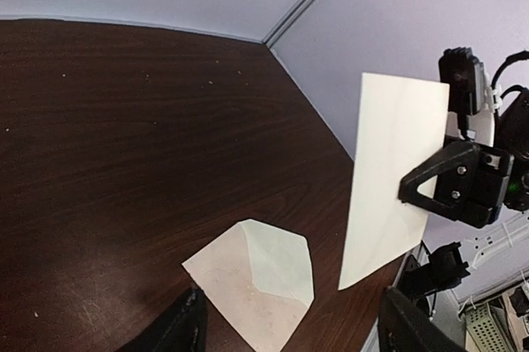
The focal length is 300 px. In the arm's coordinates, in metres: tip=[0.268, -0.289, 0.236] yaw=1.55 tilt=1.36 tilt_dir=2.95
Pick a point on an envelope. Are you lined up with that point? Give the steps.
Envelope: pixel (253, 270)
Going straight down, the gripper lands at: (135, 350)
Offset right in the picture ≈ 0.121 m
Offset up in the picture ≈ 0.138 m
Picture right, in the arm's axes = (cos(yaw), sin(yaw)) = (cos(1.55), sin(1.55)) = (0.021, 1.000)
Picture up, in the arm's axes = (-sin(yaw), cos(yaw)) = (-1.000, 0.021)
Move = offset right * picture right + offset up * picture up = 0.121 * (0.021, 1.000) + 0.138 * (-1.000, 0.021) = (-0.135, 0.124) m
New position = tip + move = (0.268, -0.289) + (-0.135, 0.124) = (0.133, -0.165) m
Length of the move = sqrt((-0.135)^2 + 0.124^2) = 0.183 m
Lined up (within 0.02 m)? 0.183 >= 0.02, so no
